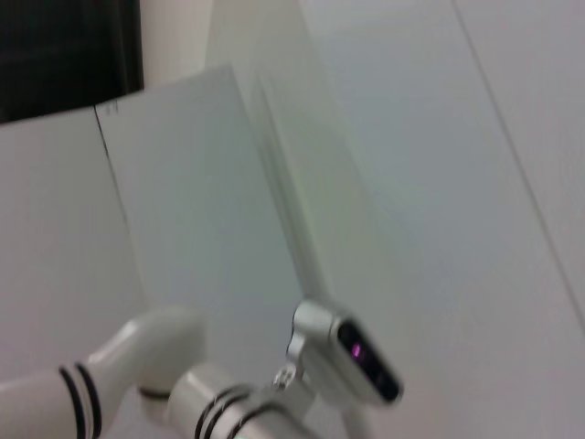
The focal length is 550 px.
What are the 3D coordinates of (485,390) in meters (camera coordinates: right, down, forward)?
(0.230, 0.208, 0.685)

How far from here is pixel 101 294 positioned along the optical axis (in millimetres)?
1233

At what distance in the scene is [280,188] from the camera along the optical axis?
128.4cm

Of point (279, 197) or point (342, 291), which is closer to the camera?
point (342, 291)

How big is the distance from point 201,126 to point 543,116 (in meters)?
0.935

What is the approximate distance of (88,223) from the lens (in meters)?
1.277

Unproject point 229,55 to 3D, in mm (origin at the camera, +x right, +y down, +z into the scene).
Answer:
(-176, -424, 1420)

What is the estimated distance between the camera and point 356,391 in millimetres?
366

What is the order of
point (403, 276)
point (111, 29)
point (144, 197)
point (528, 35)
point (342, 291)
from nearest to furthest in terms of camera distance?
1. point (528, 35)
2. point (403, 276)
3. point (342, 291)
4. point (144, 197)
5. point (111, 29)

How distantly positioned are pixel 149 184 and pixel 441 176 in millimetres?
821

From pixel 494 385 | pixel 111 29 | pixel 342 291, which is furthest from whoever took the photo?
pixel 111 29

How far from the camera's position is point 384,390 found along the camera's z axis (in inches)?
14.29

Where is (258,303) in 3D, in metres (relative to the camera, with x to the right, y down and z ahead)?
(-0.089, 0.180, 1.215)

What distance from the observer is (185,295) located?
4.057 ft

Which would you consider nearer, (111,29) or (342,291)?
(342,291)

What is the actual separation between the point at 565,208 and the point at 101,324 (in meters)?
1.006

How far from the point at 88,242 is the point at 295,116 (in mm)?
569

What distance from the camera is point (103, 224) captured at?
127.7 centimetres

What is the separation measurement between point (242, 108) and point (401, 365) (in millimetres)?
703

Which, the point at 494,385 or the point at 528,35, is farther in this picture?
the point at 494,385

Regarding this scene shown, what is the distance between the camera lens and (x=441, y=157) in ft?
2.135

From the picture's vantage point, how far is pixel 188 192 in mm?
1283

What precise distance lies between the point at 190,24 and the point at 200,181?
2.283ft
